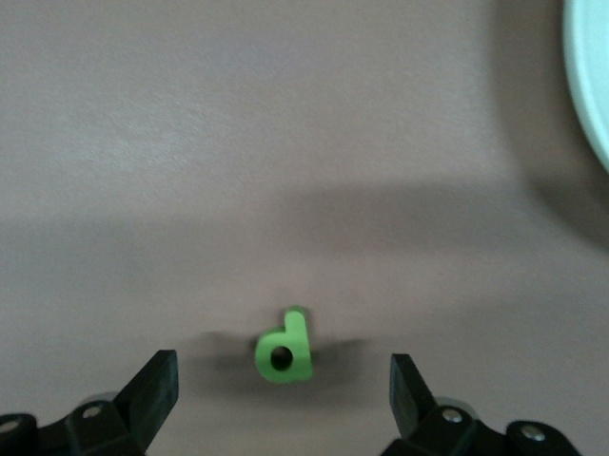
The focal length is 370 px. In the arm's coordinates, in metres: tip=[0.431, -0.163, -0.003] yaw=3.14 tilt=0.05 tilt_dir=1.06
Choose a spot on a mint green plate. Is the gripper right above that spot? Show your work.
Mint green plate: pixel (586, 16)
Spot straight below the gripper: (284, 371)
Gap right in the image ≈ 0.111 m
Gap up in the image ≈ 0.138 m
Image right, in the arm's axes = (cos(yaw), sin(yaw)) = (cos(3.14), sin(3.14)) = (-1.000, 0.002)
Image up, in the arm's axes = (-sin(yaw), cos(yaw)) = (-0.002, -1.000)
Move = gap right × image right + gap up × image up = 0.111 × (-1.000, 0.002) + 0.138 × (-0.002, -1.000) = (-0.111, -0.138) m
New position = tip + move = (0.431, -0.163) + (-0.111, -0.138) = (0.320, -0.301) m
Length of the move = √((-0.111)² + (-0.138)²) = 0.177 m
Lined up (within 0.02 m)? 0.177 ≥ 0.02, so no
